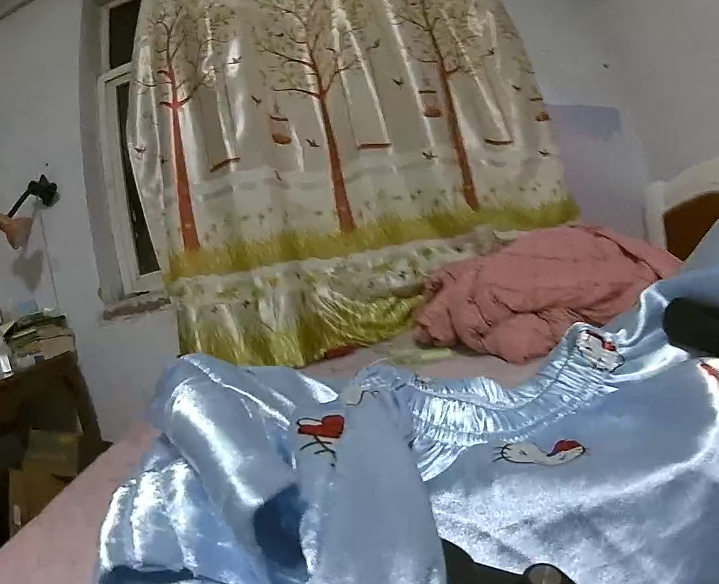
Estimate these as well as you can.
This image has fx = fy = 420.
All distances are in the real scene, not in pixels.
Quick check: how far is the point at (421, 21) from the point at (7, 343)? Answer in a sentence. Answer: The vector from the point at (421, 21) to the point at (7, 343) has a length of 185 centimeters.
What's the camera's distance to the point at (312, 128)? Answer in a sentence. Answer: The camera is separated from the point at (312, 128) by 133 centimeters.
What's the range from the camera to the point at (7, 343)? Answer in a sentence. Answer: The estimated depth of the point at (7, 343) from the camera is 105 centimeters.
